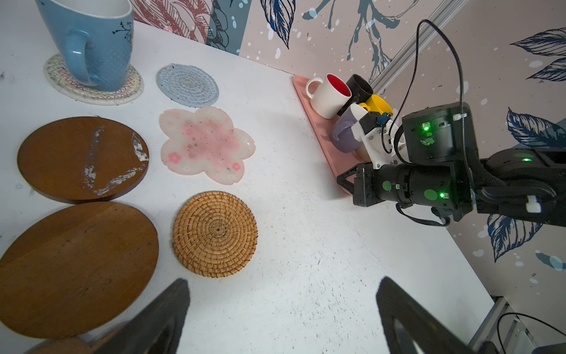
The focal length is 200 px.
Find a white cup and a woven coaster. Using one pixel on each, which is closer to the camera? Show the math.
White cup: pixel (331, 96), depth ≈ 53.5 cm
Woven coaster: pixel (215, 230), depth ≈ 25.6 cm
Compare the depths: 25.6 < 53.5
Closer: woven coaster
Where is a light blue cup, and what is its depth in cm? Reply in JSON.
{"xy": [89, 26], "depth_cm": 20.8}
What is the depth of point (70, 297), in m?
0.17
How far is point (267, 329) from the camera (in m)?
0.23
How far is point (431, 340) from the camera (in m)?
0.06
